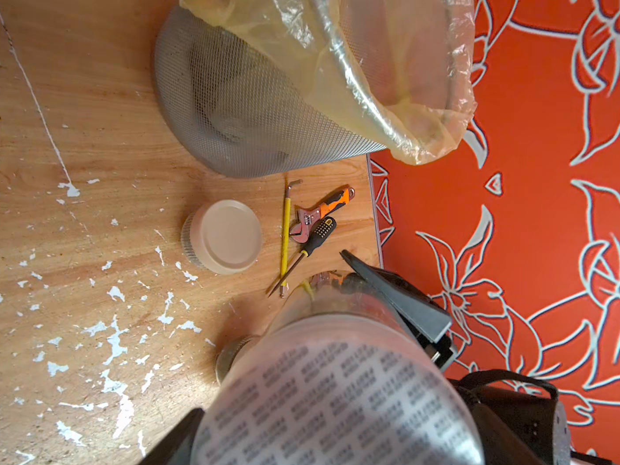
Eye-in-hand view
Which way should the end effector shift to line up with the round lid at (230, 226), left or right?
Left for the round lid at (230, 226).
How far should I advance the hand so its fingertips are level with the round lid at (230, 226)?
Roughly 25.9 centimetres ahead of the tips.
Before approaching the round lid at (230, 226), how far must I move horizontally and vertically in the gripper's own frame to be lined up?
The gripper should go 12.3 centimetres to the left and 3.9 centimetres down.
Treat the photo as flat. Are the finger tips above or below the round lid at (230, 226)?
In the photo, the finger tips are below the round lid at (230, 226).
